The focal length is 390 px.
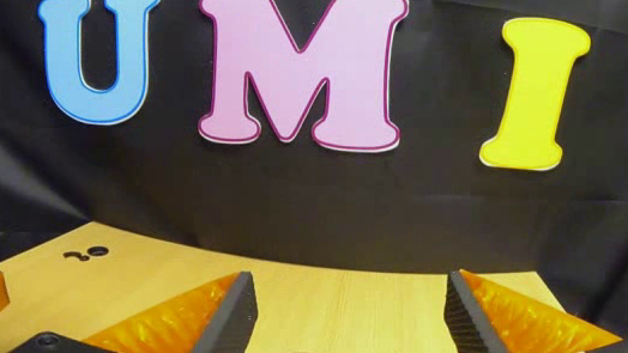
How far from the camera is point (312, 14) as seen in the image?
58.9 centimetres

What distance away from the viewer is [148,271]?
0.72 metres

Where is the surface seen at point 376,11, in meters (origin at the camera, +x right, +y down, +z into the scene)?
(0.103, -0.307, 0.574)

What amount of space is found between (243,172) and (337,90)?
0.836ft

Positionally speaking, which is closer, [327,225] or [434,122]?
[434,122]

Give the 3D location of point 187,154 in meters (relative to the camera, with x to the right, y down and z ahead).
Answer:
(-0.250, -0.042, 0.734)

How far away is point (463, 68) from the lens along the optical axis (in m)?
0.60

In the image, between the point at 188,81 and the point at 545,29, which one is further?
the point at 188,81

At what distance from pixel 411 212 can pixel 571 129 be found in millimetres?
361

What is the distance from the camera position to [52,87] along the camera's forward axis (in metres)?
0.70

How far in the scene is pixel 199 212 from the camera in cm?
79.4

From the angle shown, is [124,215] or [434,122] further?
[124,215]

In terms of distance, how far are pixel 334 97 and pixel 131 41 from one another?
41.1 centimetres

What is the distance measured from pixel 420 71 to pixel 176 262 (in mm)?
649

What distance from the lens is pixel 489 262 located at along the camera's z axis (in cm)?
75.8

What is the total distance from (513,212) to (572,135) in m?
0.21

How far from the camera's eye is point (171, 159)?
29.29 inches

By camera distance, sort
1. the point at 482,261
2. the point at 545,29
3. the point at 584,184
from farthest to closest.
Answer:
the point at 482,261, the point at 584,184, the point at 545,29

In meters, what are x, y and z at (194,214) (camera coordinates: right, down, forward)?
(-0.254, 0.100, 0.799)

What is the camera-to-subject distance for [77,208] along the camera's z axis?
0.86 meters

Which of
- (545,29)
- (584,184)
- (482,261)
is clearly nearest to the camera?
(545,29)

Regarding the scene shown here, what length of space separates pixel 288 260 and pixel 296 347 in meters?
0.29

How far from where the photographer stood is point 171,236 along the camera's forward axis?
84.0cm
